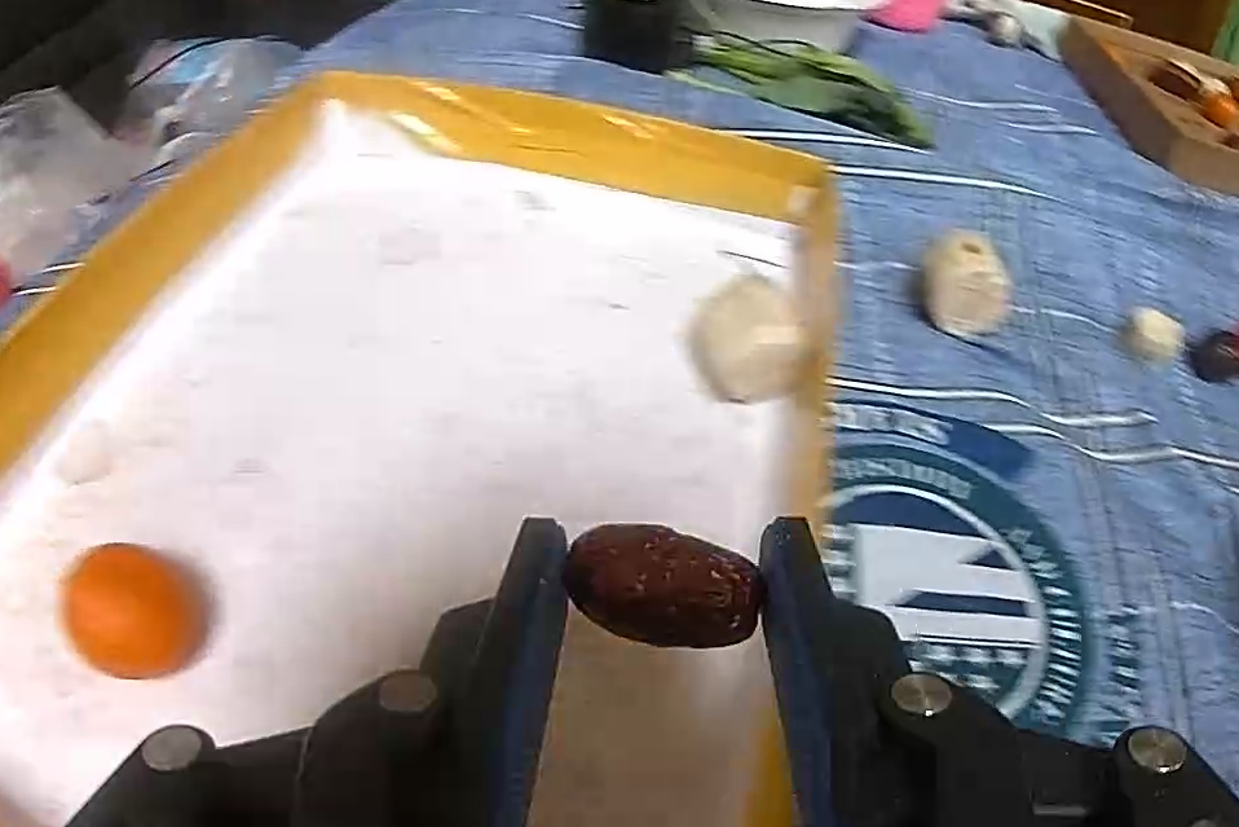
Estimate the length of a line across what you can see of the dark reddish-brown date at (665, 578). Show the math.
Physical size ≈ 1.8 cm
Edge pixels: (652, 646), (675, 530)
Size in pixels = √((675 - 652)² + (646 - 530)²) = 118 px
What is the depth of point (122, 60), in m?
0.825
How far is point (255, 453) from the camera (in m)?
0.215
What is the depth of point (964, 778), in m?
0.065
